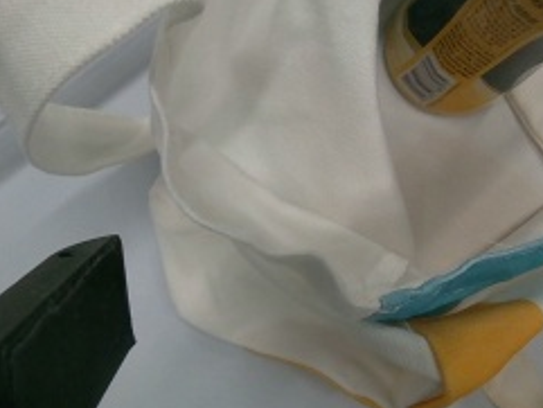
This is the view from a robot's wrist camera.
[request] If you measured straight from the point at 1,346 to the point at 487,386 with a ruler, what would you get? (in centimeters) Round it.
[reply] 19 centimeters
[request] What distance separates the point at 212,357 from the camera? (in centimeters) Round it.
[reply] 21 centimeters
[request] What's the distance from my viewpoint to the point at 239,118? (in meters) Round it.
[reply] 0.19 meters
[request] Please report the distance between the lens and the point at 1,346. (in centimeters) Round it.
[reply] 6 centimeters
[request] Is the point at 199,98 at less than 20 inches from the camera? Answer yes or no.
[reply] yes
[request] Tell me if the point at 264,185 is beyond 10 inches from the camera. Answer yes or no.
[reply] no
